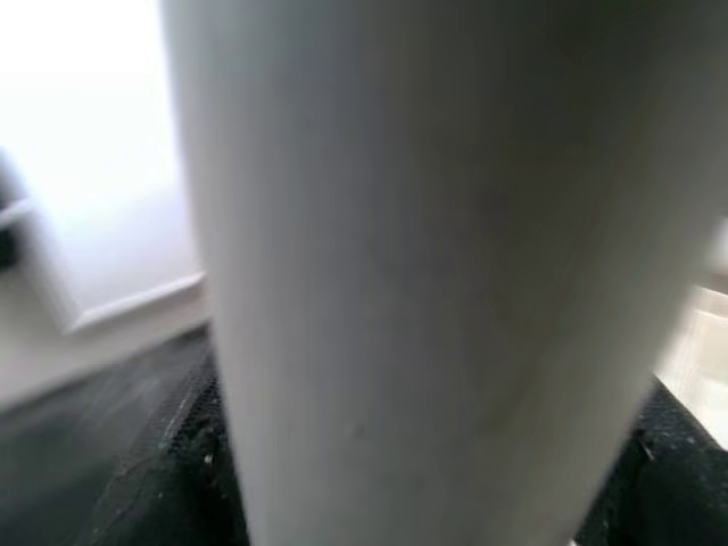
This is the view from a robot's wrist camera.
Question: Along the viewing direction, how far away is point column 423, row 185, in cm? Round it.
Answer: 4 centimetres or so.

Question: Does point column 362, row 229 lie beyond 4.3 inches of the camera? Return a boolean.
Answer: False

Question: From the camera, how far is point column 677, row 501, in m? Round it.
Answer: 0.06 metres or so.

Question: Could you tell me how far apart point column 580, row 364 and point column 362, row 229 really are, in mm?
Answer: The distance is about 30 millimetres.

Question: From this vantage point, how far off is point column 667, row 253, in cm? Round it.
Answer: It's 6 centimetres away.

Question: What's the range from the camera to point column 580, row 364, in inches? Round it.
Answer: I'd say 2 inches.

